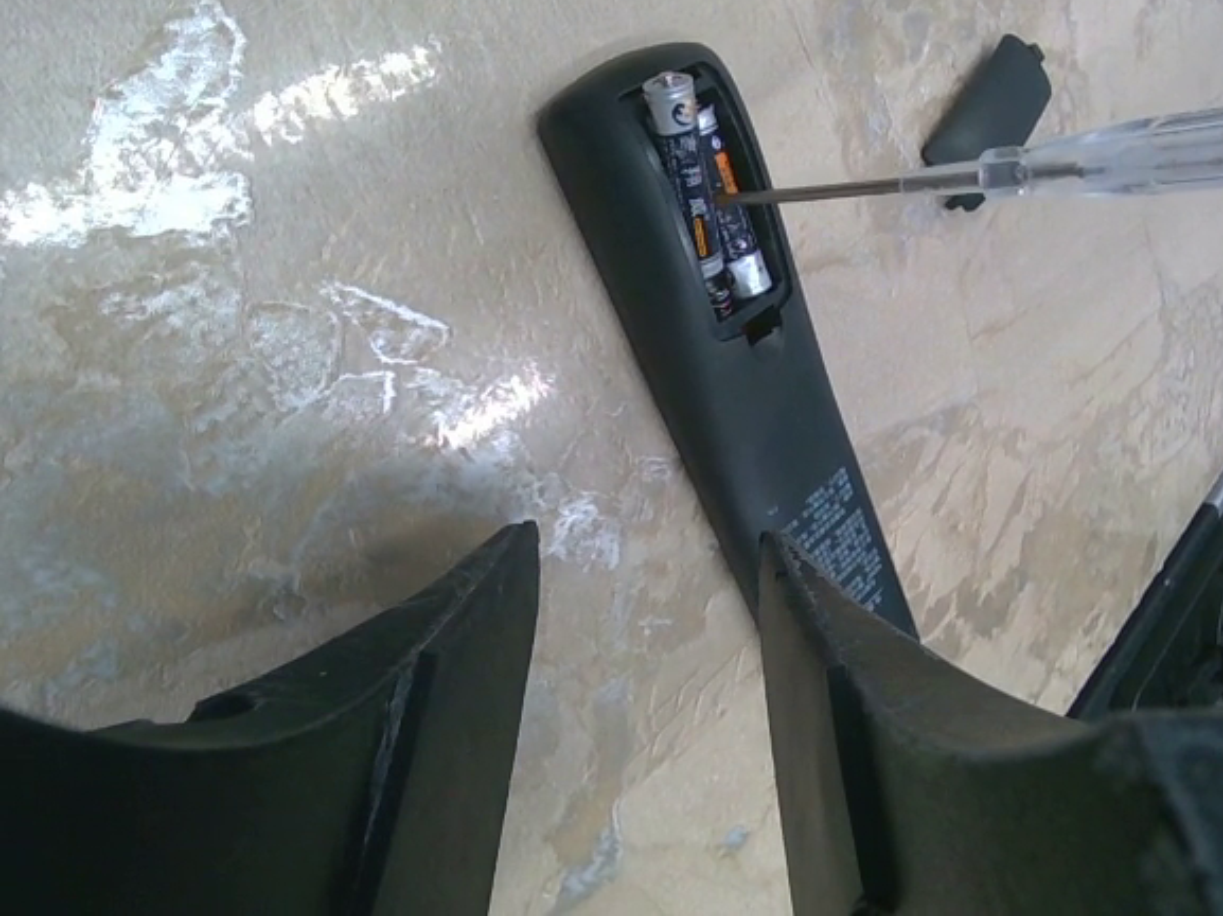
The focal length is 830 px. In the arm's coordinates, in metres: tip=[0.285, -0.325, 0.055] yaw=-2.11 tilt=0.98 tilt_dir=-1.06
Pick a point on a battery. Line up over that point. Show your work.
Battery: at (670, 94)
Where the gripper would land: (538, 518)
Offset right in the picture ≈ 0.018 m
Offset up in the picture ≈ 0.089 m
Picture right, in the arm's axes = (cos(yaw), sin(yaw)) = (cos(-2.11), sin(-2.11)) = (-0.513, -0.858)
Picture up, in the arm's axes = (-sin(yaw), cos(yaw)) = (0.858, -0.513)
Move = offset right × picture right + offset up × picture up = 0.018 × (-0.513, -0.858) + 0.089 × (0.858, -0.513) = (0.067, -0.061) m
New position = tip + move = (0.285, -0.325) + (0.067, -0.061) = (0.352, -0.386) m
Distance to move = √(0.067² + (-0.061)²) = 0.091 m
Lined up to begin with (within 0.02 m)? 0.091 ≥ 0.02, so no
